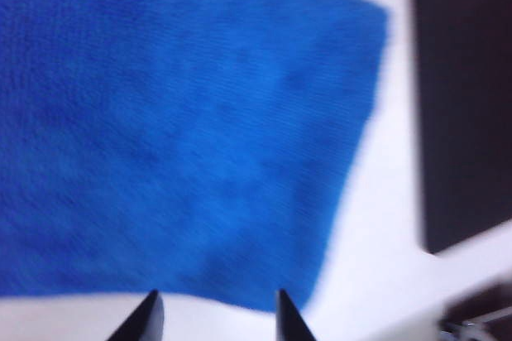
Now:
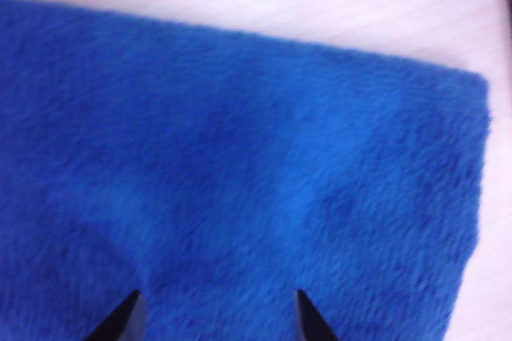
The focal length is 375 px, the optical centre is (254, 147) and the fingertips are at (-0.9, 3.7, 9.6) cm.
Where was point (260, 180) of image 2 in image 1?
[252, 56]
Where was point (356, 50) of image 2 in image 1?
out of view
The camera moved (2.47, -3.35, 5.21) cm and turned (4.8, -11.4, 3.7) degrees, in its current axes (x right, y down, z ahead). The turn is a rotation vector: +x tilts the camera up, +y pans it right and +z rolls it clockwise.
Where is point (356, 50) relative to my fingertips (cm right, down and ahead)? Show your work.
In image 1: out of view, so can't triangulate
Estimated depth ≈ 10.9 cm
Right of the camera = (x - centre x) * depth / focal length = (356 - 254) * 10.9 / 375 = 3.0 cm
Down from the camera = (y - centre y) * depth / focal length = (50 - 147) * 10.9 / 375 = -2.8 cm
Offset = (right, down, depth) - fingertips = (3.0, -2.8, 10.9) - (-0.9, 3.7, 9.6) = (3.9, -6.5, 1.3) cm
If I closed now, would that point be between the fingertips? no
